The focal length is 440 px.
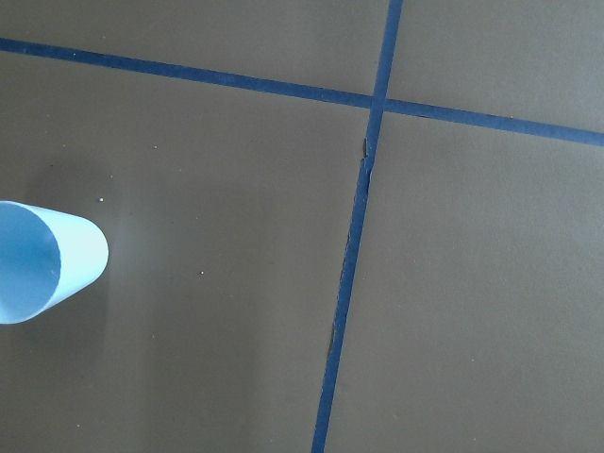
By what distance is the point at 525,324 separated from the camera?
0.349m

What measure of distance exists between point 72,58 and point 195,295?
21.6 centimetres

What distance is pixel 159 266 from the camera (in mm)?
355

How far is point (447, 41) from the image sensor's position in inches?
13.49

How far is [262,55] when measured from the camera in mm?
347

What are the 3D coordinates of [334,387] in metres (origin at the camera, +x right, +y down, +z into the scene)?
(0.025, 0.132, 0.354)

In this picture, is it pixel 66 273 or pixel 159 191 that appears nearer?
pixel 66 273

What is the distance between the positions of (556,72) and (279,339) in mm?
305

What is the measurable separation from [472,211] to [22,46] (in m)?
0.385

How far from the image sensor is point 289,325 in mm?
354

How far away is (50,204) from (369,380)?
296mm

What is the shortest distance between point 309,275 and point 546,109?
229mm

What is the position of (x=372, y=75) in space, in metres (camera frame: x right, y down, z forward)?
(0.055, -0.119, 0.345)

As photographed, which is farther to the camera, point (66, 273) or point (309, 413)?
point (309, 413)

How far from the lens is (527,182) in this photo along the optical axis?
34.5 centimetres

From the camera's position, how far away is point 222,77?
0.348 m

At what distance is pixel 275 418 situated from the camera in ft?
1.169

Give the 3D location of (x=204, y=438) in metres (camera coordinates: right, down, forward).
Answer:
(-0.081, 0.175, 0.358)

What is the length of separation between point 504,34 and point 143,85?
28.8 centimetres

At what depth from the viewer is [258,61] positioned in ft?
1.138
